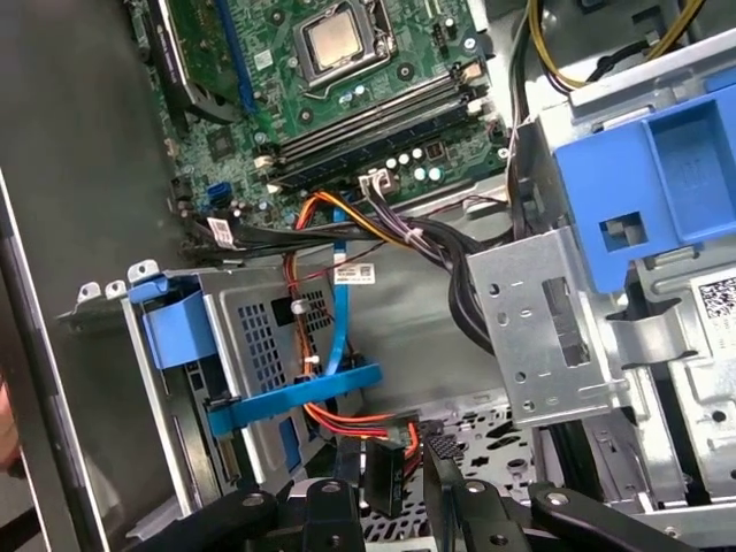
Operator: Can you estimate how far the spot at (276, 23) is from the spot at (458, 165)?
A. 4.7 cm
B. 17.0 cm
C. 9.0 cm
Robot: B
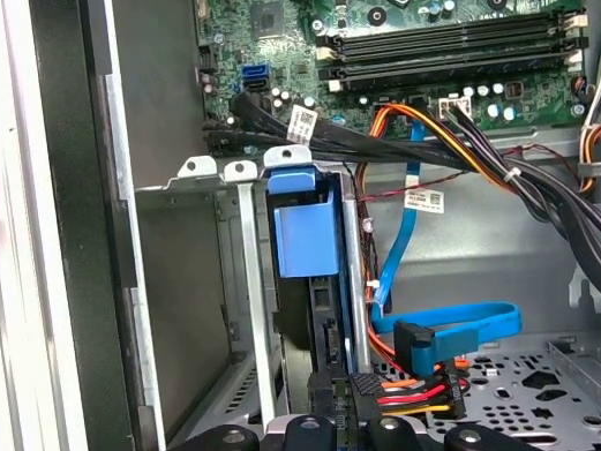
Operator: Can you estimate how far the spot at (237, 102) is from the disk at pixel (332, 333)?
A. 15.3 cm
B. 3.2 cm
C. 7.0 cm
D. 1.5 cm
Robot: A
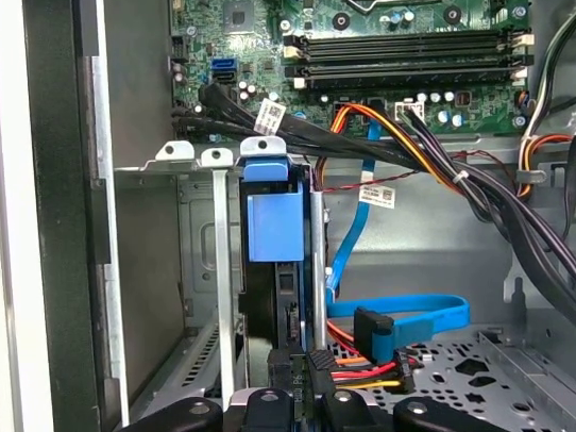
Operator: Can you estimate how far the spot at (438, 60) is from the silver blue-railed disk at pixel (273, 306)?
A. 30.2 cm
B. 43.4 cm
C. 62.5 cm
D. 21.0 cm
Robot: D
